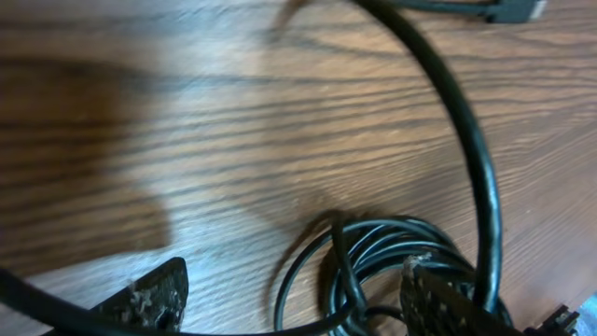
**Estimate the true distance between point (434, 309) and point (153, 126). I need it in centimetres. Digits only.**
9.3

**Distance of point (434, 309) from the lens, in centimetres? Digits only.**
7.8

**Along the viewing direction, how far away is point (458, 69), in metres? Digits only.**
0.152

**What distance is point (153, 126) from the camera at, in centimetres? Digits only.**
9.0

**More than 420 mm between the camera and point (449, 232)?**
No.

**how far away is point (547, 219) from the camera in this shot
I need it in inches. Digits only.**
11.5

